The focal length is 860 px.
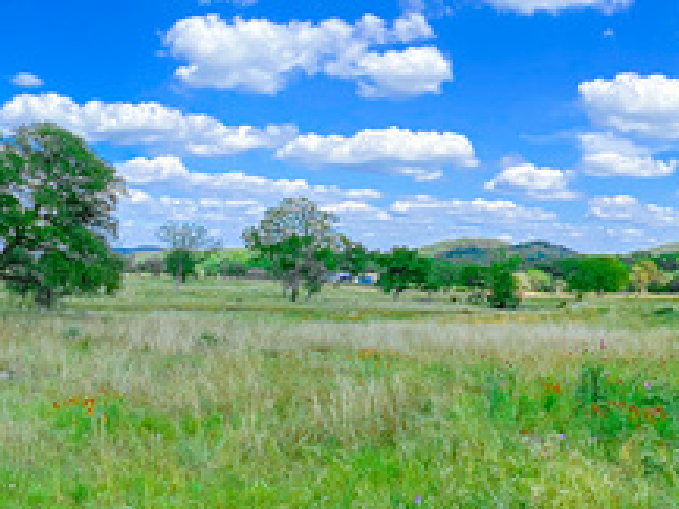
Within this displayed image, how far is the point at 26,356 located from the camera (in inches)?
702

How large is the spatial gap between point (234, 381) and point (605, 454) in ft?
19.1

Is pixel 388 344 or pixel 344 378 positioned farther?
pixel 388 344

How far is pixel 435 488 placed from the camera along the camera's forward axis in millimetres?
7721

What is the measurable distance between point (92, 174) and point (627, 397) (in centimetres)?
2646

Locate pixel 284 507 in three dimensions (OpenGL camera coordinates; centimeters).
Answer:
(-50, -205, -717)

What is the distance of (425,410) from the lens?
1094cm

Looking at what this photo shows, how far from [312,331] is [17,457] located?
20.4m

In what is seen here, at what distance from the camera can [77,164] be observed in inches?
1301

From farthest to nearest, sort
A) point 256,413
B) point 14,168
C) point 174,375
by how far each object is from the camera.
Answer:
point 14,168
point 174,375
point 256,413

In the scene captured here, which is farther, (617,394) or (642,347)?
(642,347)

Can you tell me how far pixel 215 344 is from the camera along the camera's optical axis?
23.3 meters

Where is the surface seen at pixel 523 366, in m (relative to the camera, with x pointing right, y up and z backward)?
(3.09, -1.92, -15.99)

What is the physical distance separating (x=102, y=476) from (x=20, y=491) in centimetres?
81

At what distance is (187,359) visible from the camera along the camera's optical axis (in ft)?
58.9

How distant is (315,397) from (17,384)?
6.34 metres

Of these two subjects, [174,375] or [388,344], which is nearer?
[174,375]

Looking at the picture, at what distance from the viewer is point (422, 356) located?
1932cm

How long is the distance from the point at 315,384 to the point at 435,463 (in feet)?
14.6

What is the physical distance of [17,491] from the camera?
7.75 metres

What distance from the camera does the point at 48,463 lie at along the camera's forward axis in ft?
28.7

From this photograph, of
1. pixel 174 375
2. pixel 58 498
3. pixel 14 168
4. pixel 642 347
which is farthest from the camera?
pixel 14 168

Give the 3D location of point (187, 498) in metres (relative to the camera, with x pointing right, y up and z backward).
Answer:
(-1.37, -2.10, -7.50)
